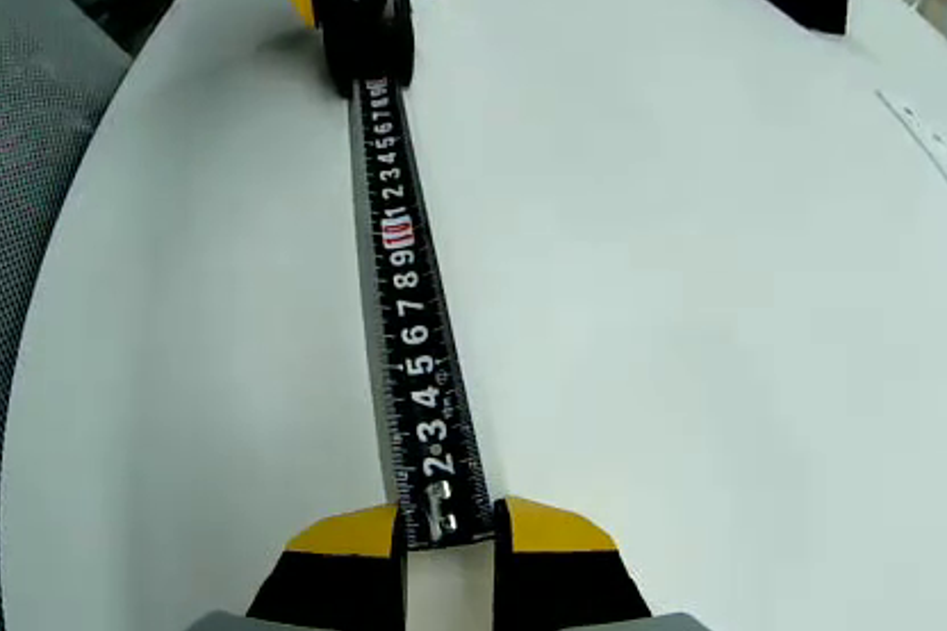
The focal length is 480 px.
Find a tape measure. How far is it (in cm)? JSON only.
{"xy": [424, 411], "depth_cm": 13.2}
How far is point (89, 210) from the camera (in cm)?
20.4
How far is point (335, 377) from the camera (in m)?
0.15
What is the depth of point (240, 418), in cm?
14.5
